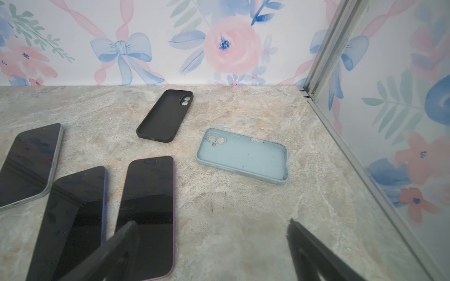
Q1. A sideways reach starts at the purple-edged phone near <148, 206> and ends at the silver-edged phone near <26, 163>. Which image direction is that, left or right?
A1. left

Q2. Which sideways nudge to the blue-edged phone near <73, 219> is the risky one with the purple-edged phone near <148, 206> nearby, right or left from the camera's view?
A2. right

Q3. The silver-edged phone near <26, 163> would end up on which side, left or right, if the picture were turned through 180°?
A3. right

